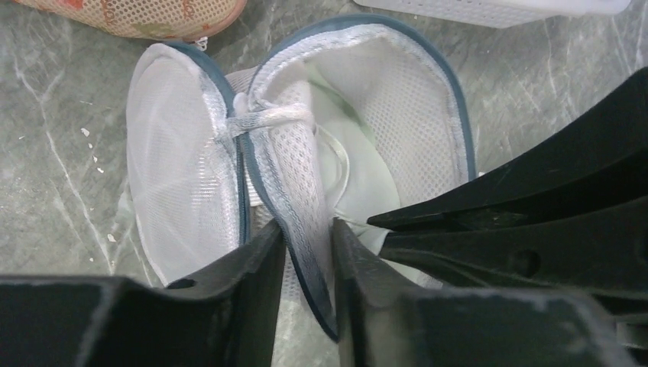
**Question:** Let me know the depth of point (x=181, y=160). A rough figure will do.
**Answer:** About 0.17m.

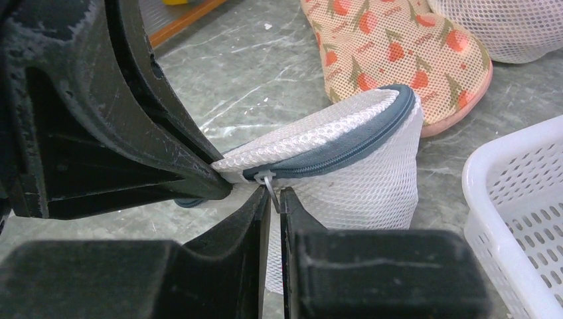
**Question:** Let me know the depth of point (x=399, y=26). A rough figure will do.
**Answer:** About 0.33m.

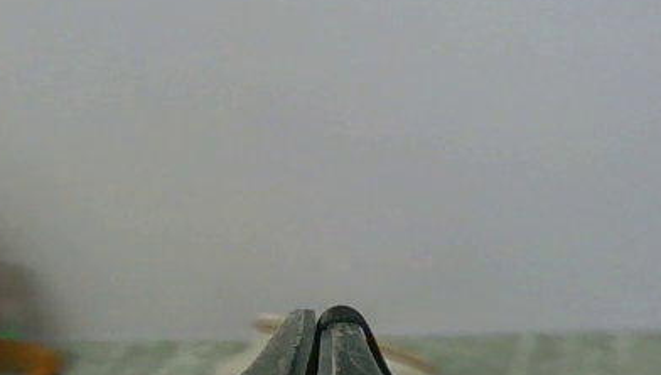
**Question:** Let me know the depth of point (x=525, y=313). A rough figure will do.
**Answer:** About 0.71m.

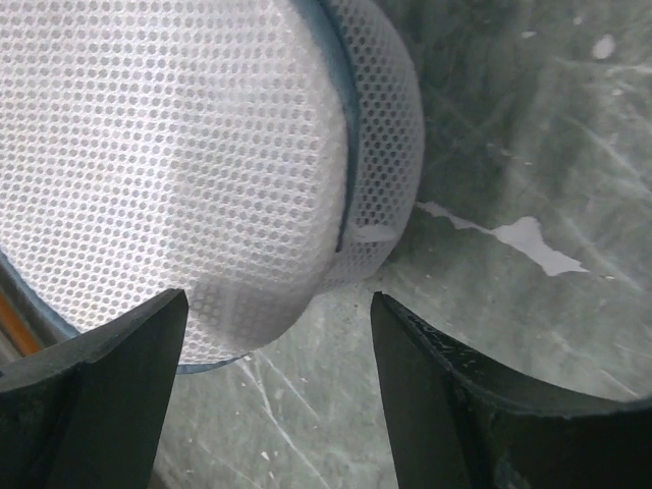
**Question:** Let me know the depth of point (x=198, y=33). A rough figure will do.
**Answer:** About 0.12m.

